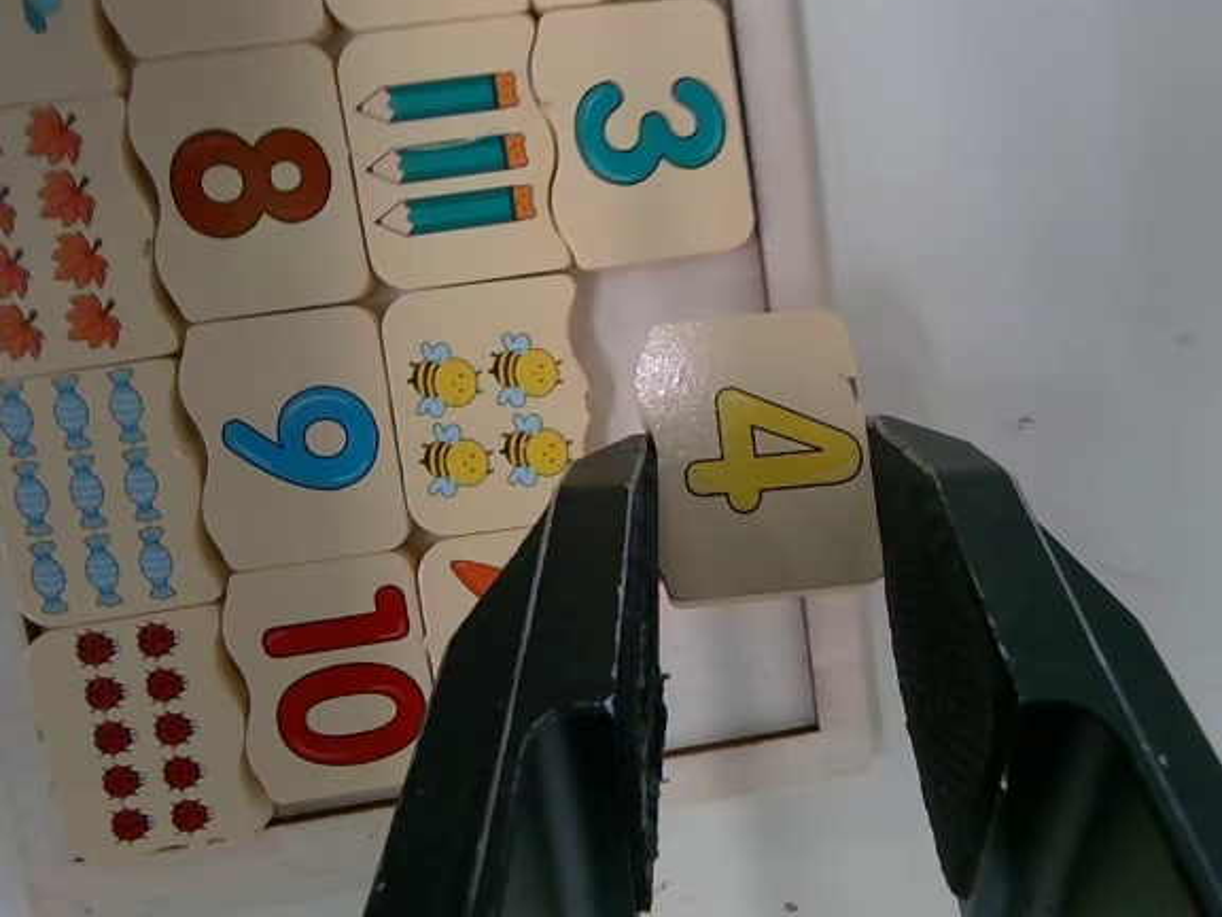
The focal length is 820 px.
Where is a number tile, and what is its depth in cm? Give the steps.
Position in the image: (752, 408)
Opposite edges: (740, 318), (774, 594)
Size in the image = √((774 − 740)² + (594 − 318)²) = 278 px
Physical size ≈ 3.4 cm
Distance from the camera = focal length × physical size ÷ size in the image = 820 × 3.4 ÷ 278 = 10.0 cm
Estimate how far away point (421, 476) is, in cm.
12.1
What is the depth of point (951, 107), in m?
0.126
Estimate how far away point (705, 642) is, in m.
0.131
